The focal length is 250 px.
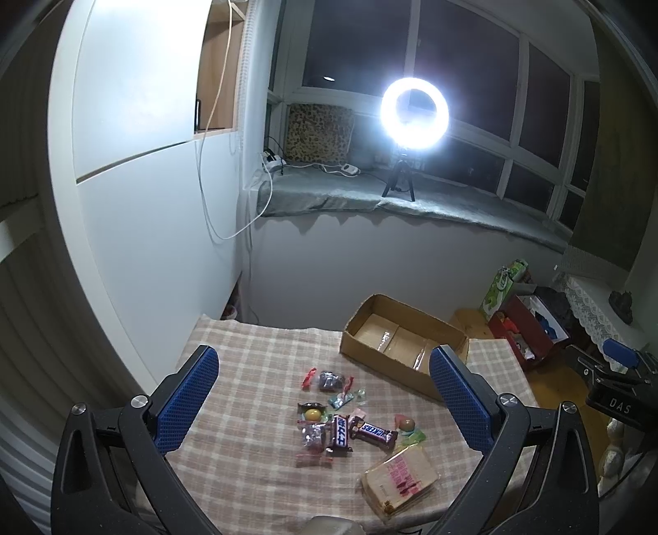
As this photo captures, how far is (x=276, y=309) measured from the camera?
1066 mm

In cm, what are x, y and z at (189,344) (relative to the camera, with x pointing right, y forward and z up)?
(-29.0, 47.8, -15.2)

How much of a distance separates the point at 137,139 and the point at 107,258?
0.17 meters

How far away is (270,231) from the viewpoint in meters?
0.87

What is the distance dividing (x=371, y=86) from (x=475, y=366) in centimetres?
148.4

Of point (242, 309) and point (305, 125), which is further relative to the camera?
point (305, 125)

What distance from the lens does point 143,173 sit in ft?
0.90

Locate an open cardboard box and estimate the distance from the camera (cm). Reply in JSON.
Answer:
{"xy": [405, 344], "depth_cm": 55.0}

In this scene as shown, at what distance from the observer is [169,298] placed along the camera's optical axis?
406 mm

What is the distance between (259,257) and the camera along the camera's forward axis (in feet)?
3.05

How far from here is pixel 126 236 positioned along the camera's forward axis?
26.3 cm

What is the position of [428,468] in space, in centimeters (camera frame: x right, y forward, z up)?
(16.2, 28.0, -30.2)

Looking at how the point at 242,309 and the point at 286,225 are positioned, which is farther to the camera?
the point at 242,309

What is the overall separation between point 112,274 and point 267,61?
0.96m

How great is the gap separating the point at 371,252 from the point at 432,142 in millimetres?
482

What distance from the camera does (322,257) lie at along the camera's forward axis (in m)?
0.93

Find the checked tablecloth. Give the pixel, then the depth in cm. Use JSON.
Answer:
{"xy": [247, 453], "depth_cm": 31.2}

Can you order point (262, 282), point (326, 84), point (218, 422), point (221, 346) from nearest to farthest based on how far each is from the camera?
point (218, 422) < point (221, 346) < point (262, 282) < point (326, 84)

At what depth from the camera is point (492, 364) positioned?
504mm
